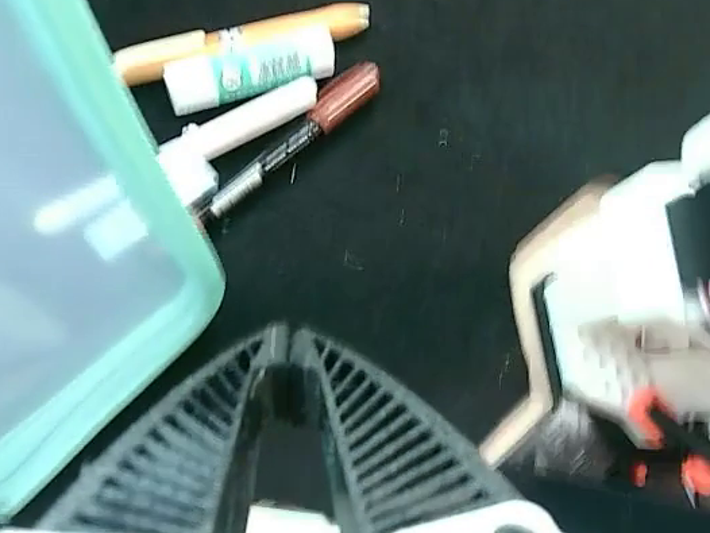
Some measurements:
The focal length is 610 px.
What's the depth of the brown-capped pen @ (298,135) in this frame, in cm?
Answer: around 39.0cm
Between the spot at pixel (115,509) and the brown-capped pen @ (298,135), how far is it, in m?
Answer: around 0.327m
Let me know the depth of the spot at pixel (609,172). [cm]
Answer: around 32.2cm
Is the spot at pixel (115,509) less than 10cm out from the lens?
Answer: yes
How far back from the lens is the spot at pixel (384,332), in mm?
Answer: around 326mm
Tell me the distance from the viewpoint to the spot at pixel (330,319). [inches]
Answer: around 13.3in
